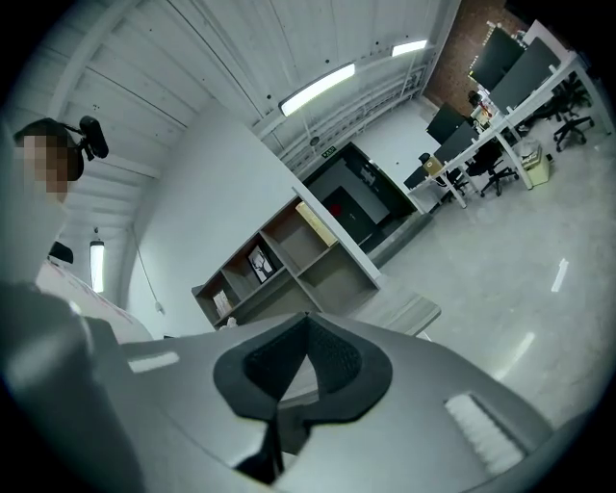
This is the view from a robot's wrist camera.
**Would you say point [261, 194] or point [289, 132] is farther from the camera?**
Probably point [289, 132].

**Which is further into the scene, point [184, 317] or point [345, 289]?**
Point [184, 317] is further.

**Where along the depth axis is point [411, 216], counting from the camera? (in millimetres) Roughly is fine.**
2999 mm or so.

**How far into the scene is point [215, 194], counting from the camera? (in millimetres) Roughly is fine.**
Depth: 908 mm.

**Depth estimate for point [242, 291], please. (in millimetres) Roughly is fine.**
It's roughly 718 mm from the lens.

